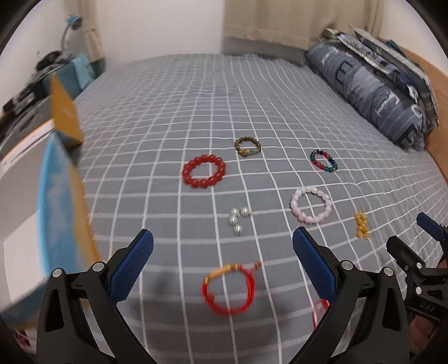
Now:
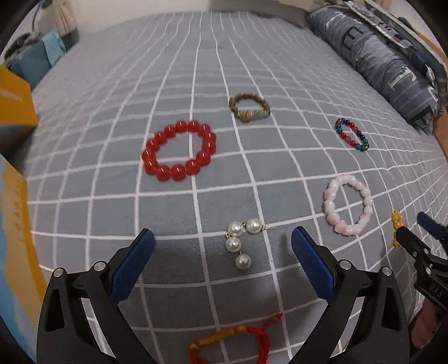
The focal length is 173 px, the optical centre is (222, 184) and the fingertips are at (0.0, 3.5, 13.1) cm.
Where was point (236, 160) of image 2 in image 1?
[237, 178]
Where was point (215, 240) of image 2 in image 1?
[223, 218]
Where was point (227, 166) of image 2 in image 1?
[231, 181]
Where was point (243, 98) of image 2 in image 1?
[244, 140]
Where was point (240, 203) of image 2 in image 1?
[238, 200]
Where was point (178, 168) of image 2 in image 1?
[203, 181]
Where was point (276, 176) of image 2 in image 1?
[260, 187]
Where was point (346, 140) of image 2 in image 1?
[317, 165]
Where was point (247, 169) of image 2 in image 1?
[242, 183]
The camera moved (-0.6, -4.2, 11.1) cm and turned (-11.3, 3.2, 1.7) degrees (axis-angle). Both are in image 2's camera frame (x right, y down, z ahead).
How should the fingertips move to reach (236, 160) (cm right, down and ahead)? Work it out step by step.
Same point in image 1: (237, 178)
Lens distortion: small
Corrected for the turn = (237, 178) rotated by (11.3, -3.2, -1.7) degrees = (227, 143)
Shift in y = 143 − 160 = -17 px
Pixels from centre = 143 − 184 = -41 px
Depth = (focal length × move down − pixels from centre × move ahead) / shift = (173 × (-4.2) − (-41) × 11.1) / (-17) = (-726.6 − (-455.1)) / (-17) = -271.5 / (-17) = 16.0 cm
Right of the camera = (x − centre x) × depth / focal length = (236 − 222) × 16.0 / 173 = 1.3 cm
Down from the camera = (y − centre y) × depth / focal length = (160 − 184) × 16.0 / 173 = -2.2 cm
From the fingertips = (right, down, depth) − fingertips = (1.3, -2.2, 16.0) − (0.0, 3.5, 13.1) = (1.3, -5.7, 2.9) cm
Between the fingers? no
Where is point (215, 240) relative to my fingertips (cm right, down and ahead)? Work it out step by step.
Same point in image 1: (223, 218)
Lens distortion: small
Corrected for the turn = (223, 218) rotated by (11.3, -3.2, -1.7) degrees = (214, 184)
Shift in y = 184 − 240 = -56 px
Pixels from centre = 184 − 184 = 0 px
Depth = (focal length × move down − pixels from centre × move ahead) / shift = (173 × (-4.2) − 0 × 11.1) / (-56) = (-726.6 − 0) / (-56) = -726.6 / (-56) = 13.0 cm
Right of the camera ≈ -0.5 cm
Down from the camera ≈ 4.4 cm
From the fingertips = (right, down, depth) − fingertips = (-0.5, 4.4, 13.0) − (0.0, 3.5, 13.1) = (-0.5, 0.9, -0.1) cm
Between the fingers? yes
